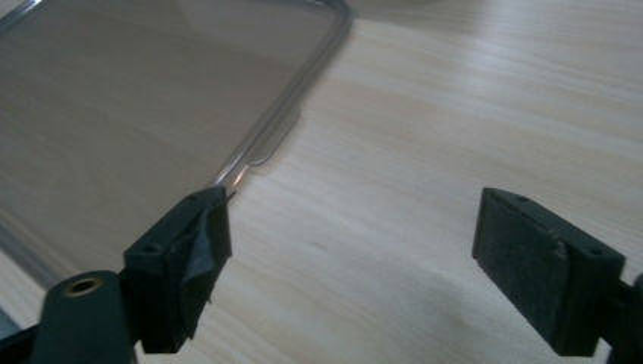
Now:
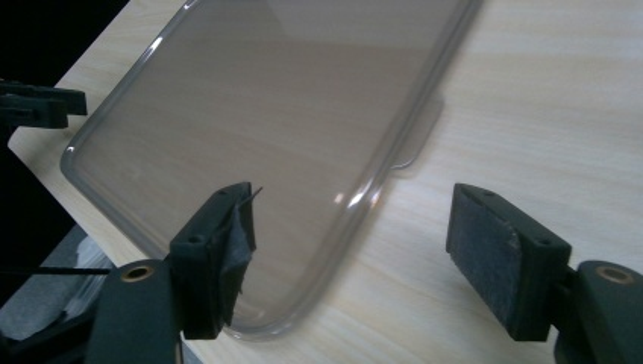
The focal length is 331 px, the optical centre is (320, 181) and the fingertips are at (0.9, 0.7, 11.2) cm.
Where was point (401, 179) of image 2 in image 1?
[254, 175]
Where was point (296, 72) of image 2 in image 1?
[178, 67]
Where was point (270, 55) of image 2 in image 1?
[156, 47]
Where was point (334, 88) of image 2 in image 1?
[209, 88]
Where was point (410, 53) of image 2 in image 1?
[281, 69]
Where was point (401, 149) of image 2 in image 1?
[260, 148]
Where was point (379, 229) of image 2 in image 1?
[232, 217]
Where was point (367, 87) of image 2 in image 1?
[239, 91]
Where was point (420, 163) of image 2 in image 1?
[273, 162]
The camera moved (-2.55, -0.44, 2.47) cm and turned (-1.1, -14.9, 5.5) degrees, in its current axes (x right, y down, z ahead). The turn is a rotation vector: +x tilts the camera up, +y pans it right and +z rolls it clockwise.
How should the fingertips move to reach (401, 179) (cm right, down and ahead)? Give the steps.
Same point in image 1: (254, 175)
Lens distortion: small
Corrected for the turn = (254, 175) rotated by (1.1, 14.9, -5.5) degrees = (340, 171)
Shift in x = 340 - 401 = -61 px
Pixels from centre = 340 - 320 = 20 px
Depth = (focal length * move right - pixels from centre * move ahead) / shift = (331 * (-2.55) - 20 * 2.47) / (-61) = (-844.05 - 49.4) / (-61) = -893.45 / (-61) = 14.6 cm
Right of the camera = (x - centre x) * depth / focal length = (401 - 320) * 14.6 / 331 = 3.6 cm
Down from the camera = (y - centre y) * depth / focal length = (179 - 181) * 14.6 / 331 = -0.1 cm
Offset = (right, down, depth) - fingertips = (3.6, -0.1, 14.6) - (0.9, 0.7, 11.2) = (2.7, -0.8, 3.4) cm
Between the fingers? no
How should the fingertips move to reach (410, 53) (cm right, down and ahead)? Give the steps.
Same point in image 1: (281, 69)
Lens distortion: small
Corrected for the turn = (281, 69) rotated by (1.1, 14.9, -5.5) degrees = (356, 62)
Shift in x = 356 - 410 = -54 px
Pixels from centre = 356 - 320 = 36 px
Depth = (focal length * move right - pixels from centre * move ahead) / shift = (331 * (-2.55) - 36 * 2.47) / (-54) = (-844.05 - 88.92) / (-54) = -932.97 / (-54) = 17.3 cm
Right of the camera = (x - centre x) * depth / focal length = (410 - 320) * 17.3 / 331 = 4.7 cm
Down from the camera = (y - centre y) * depth / focal length = (53 - 181) * 17.3 / 331 = -6.7 cm
Offset = (right, down, depth) - fingertips = (4.7, -6.7, 17.3) - (0.9, 0.7, 11.2) = (3.8, -7.4, 6.1) cm
Between the fingers? no
